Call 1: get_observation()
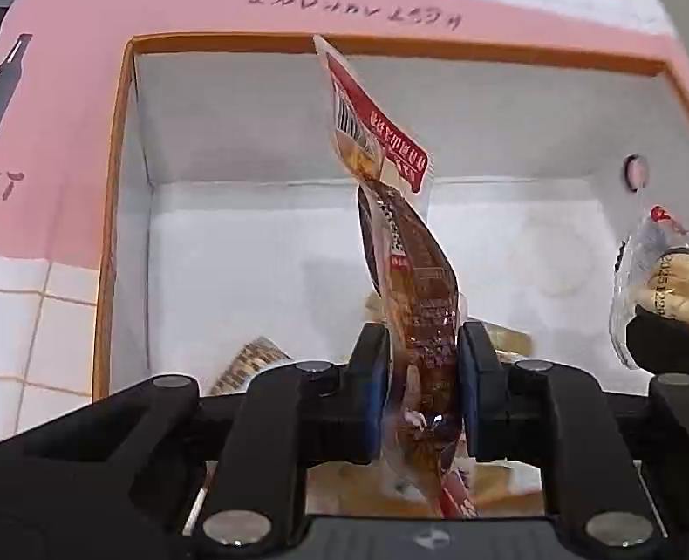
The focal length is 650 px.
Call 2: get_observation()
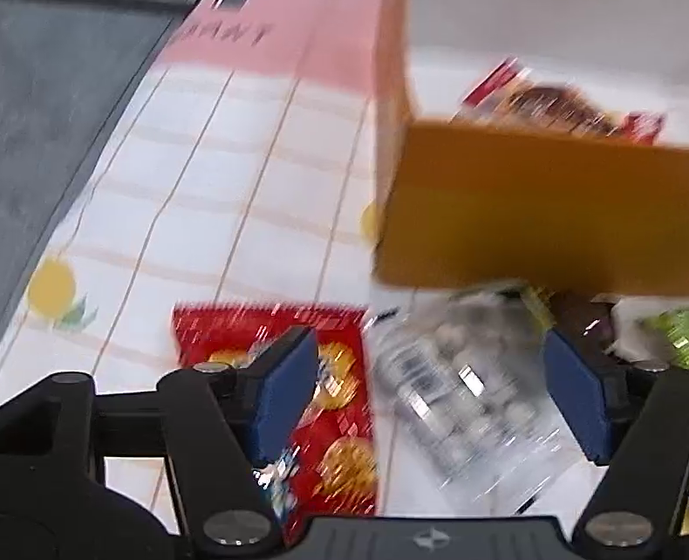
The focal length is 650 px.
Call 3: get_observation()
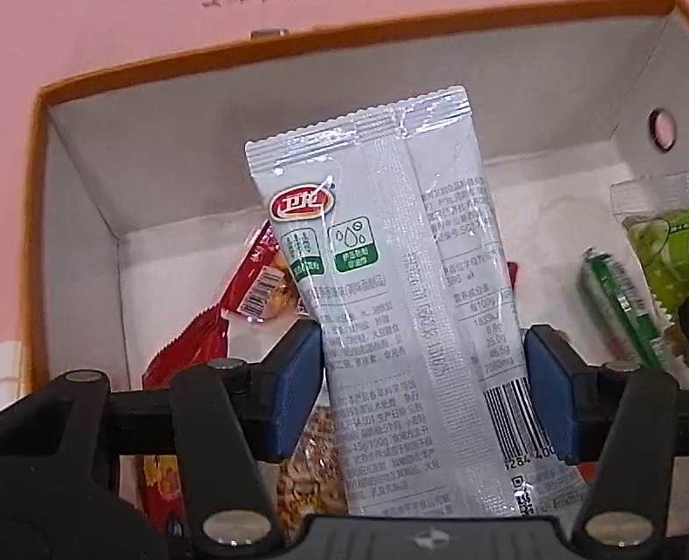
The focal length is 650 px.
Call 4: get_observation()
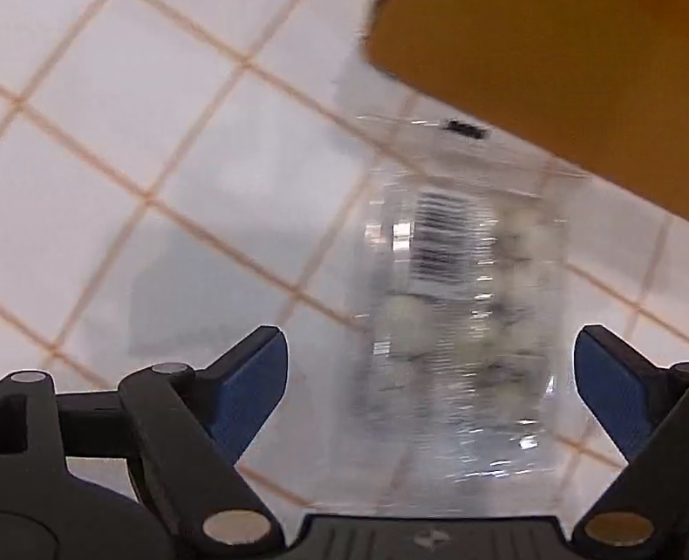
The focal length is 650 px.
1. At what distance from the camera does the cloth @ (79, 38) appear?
approximately 17.0 centimeters
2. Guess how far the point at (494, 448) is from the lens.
approximately 17.7 centimeters
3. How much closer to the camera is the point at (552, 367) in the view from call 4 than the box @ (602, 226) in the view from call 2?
9.9 centimeters
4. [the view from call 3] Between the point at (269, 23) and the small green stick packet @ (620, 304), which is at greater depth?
the point at (269, 23)
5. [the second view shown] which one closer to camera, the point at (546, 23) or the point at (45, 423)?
the point at (45, 423)
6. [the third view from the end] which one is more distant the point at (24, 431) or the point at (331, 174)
the point at (331, 174)
